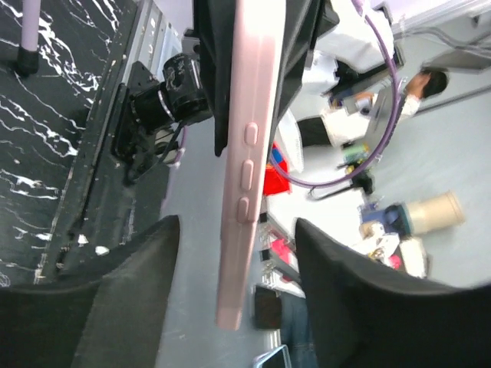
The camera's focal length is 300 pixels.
Question: Could you tell me how far to the left or right the pink-cased phone at (x=259, y=18) is from the fingers in mm? Leave out the unit. Positive means right.
Answer: +7

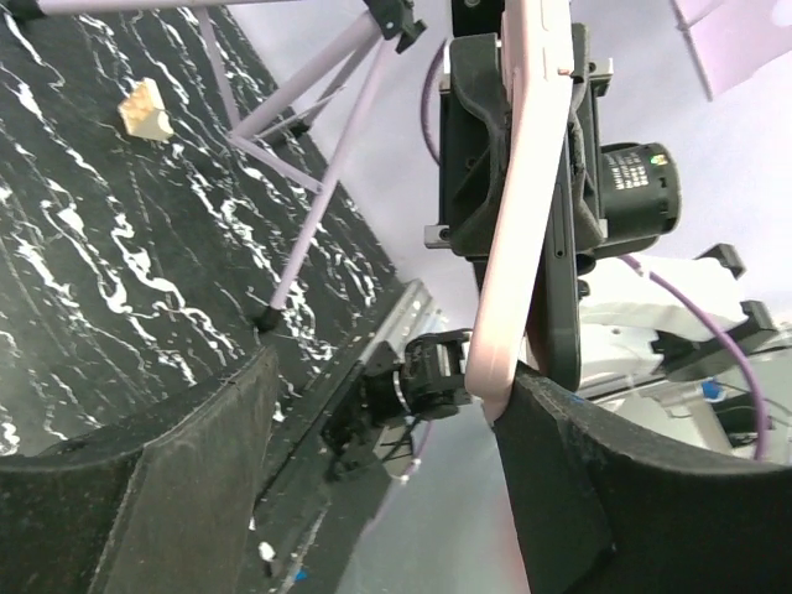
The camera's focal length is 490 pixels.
Question: Could you tell me how far to the left or right the pink-cased phone at (x=537, y=56) is from the fingers in mm? Leave out the unit. Use signs: + is right.
Answer: +40

